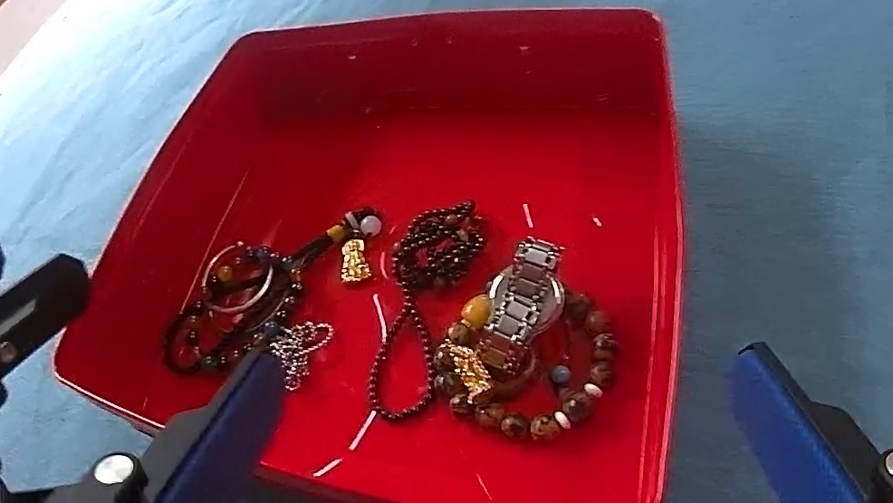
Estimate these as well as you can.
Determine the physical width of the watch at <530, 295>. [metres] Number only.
0.030
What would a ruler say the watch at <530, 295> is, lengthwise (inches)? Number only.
2.1
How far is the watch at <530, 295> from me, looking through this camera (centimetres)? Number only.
22.4
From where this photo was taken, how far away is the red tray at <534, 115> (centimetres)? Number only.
31.6
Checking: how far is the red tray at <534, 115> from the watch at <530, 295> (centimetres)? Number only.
12.6
